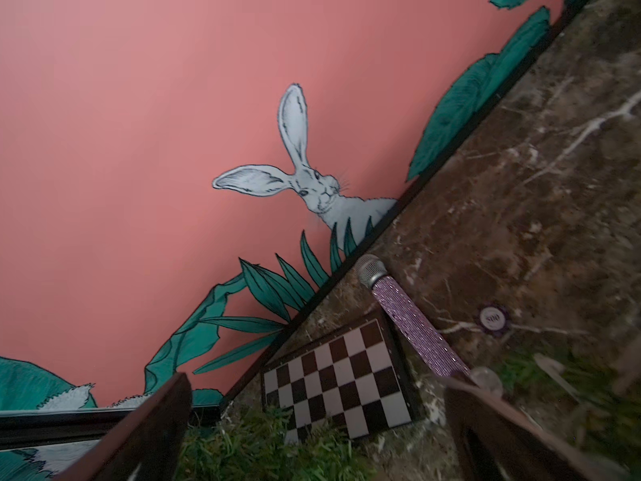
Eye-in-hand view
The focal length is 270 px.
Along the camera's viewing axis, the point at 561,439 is 28.7 cm out.
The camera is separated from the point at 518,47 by 46.1 cm.
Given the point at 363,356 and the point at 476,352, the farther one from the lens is the point at 363,356.
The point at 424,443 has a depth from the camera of 35.9 cm.
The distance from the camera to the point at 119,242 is 34.5 cm.
